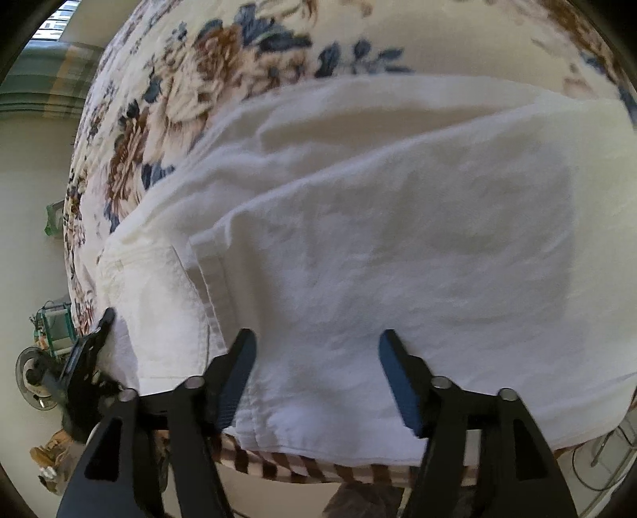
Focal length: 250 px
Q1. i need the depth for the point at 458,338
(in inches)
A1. 4.8 in.

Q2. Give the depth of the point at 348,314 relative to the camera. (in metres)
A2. 0.149 m.

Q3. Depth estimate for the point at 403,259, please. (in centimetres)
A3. 13.2 cm.

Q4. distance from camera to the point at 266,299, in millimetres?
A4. 169 mm.

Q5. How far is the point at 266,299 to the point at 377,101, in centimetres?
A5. 15.0 cm.

